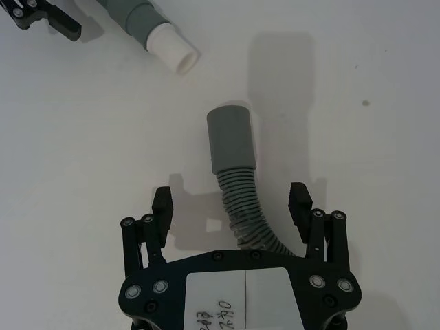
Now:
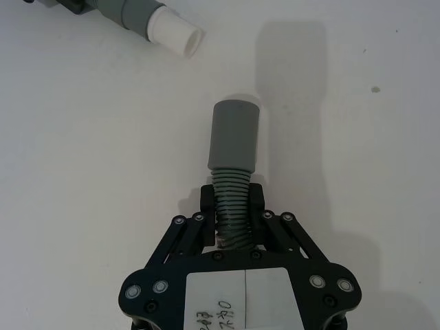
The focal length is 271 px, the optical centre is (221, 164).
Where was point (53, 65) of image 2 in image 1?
[60, 65]
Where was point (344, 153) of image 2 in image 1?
[334, 164]
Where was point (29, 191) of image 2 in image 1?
[29, 186]
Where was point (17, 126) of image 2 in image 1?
[21, 122]
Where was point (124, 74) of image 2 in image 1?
[131, 78]
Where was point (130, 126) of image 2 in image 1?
[135, 128]
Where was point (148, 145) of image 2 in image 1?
[151, 147]
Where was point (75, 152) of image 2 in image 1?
[78, 150]
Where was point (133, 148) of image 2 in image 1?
[136, 149]
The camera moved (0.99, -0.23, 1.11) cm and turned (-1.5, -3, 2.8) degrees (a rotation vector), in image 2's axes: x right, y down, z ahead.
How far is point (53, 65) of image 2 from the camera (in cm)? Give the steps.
In image 1: (60, 65)
Lens distortion: small
Corrected for the turn = (60, 65) rotated by (1.5, 3, -2.8) degrees = (73, 67)
Parallax in x = 73 − 53 = 20 px
Pixels from centre = 73 − 221 = -148 px
Depth = (focal length × move right − pixels from centre × move ahead) / parallax = (271 × 0.99 − (-148) × 1.11) / 20 = (268.29 − (-164.28)) / 20 = 432.57 / 20 = 21.6 cm
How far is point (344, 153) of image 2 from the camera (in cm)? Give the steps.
In image 1: (334, 164)
Lens distortion: small
Corrected for the turn = (334, 164) rotated by (1.5, 3, -2.8) degrees = (351, 151)
Parallax in x = 351 − 344 = 7 px, too small to triangulate
Depth by eye ≈ 17.9 cm
